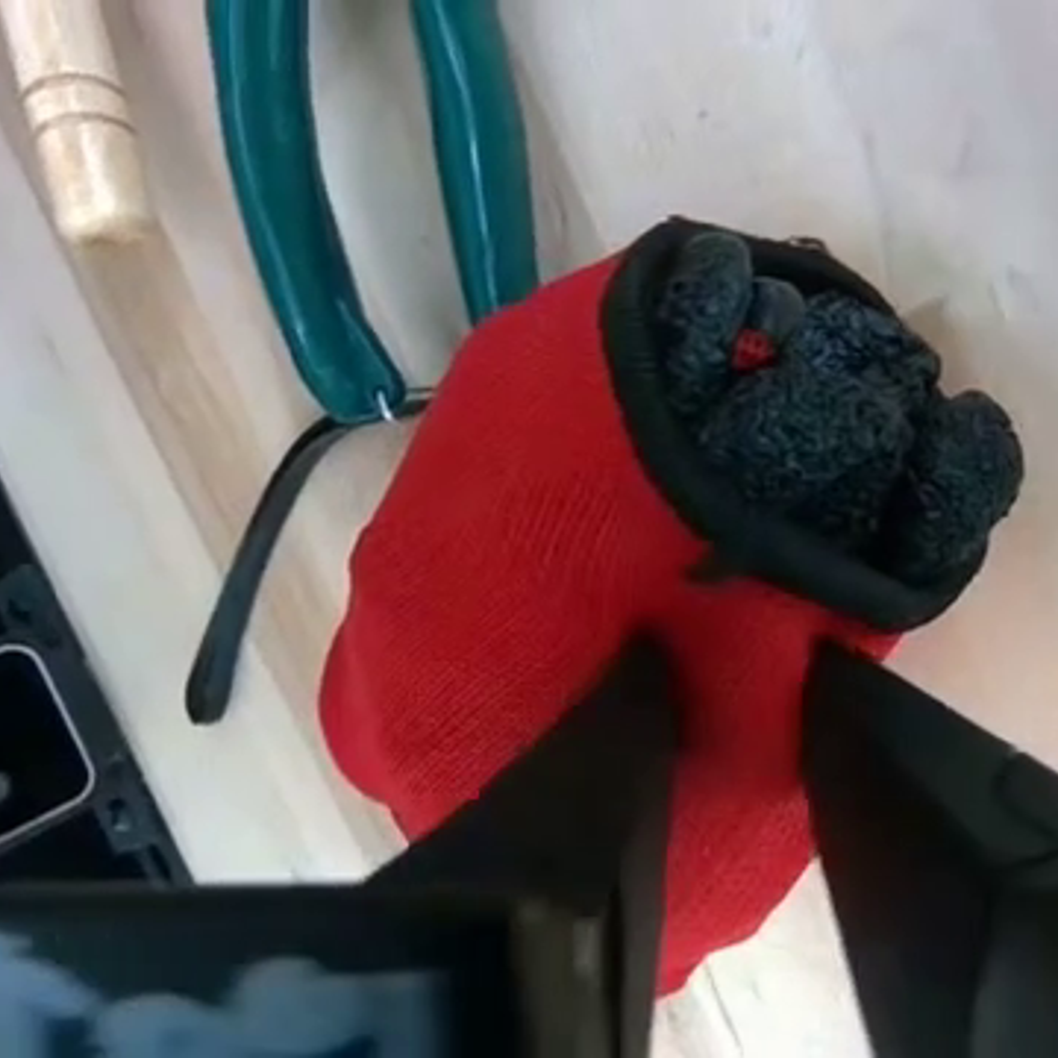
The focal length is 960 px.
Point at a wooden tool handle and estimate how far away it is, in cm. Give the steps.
Location: (74, 107)
Edges: (32, 129), (123, 105)
Apparent size = sqrt((123 - 32)^2 + (129 - 105)^2) = 94 px
Actual size: about 1.5 cm
Depth = focal length * actual size / apparent size = 960 * 1.5 / 94 = 15.3 cm
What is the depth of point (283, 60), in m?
0.14
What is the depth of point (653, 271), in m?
0.10
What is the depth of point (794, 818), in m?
0.10
